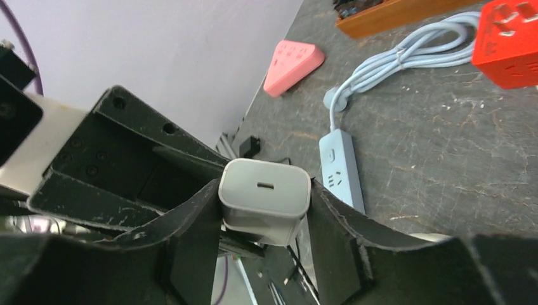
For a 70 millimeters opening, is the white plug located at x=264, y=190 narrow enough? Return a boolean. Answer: True
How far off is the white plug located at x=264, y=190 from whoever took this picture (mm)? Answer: Roughly 128 millimeters.
